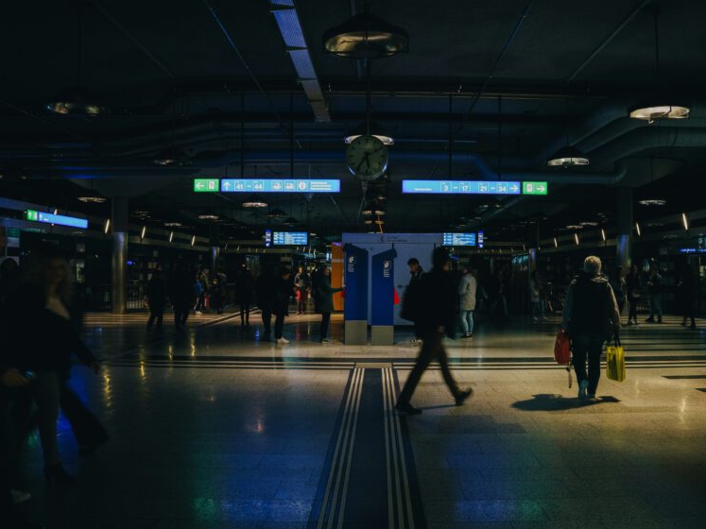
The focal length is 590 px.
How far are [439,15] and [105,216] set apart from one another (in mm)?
25044

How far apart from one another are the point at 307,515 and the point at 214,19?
793 centimetres

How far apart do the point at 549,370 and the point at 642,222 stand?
59.2 ft

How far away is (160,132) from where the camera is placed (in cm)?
1442

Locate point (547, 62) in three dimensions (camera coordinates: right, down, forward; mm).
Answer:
(3593, -3722, 10721)

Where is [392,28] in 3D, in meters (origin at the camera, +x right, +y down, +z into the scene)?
(0.44, -2.62, 6.55)

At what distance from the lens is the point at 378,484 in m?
4.30

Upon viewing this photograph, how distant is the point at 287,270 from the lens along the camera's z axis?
43.9ft

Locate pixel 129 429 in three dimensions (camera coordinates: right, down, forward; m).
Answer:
(-2.16, 1.59, 5.87)

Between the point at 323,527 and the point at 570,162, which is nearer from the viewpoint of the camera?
the point at 323,527

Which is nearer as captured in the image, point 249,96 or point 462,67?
point 462,67

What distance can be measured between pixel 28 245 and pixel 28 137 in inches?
339

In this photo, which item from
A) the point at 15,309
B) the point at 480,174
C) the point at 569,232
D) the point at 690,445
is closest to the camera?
the point at 15,309

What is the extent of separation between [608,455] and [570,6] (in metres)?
6.53

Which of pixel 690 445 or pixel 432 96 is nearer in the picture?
pixel 690 445

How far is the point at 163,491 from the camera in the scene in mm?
4220

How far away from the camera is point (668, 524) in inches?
138

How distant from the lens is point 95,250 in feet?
85.4

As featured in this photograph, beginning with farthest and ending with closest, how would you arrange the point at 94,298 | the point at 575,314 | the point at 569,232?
the point at 569,232 > the point at 94,298 > the point at 575,314

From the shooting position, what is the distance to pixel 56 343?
14.4 ft

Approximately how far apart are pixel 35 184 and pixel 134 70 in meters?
13.0

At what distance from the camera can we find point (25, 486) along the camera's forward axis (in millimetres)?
4164

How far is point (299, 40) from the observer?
27.3ft
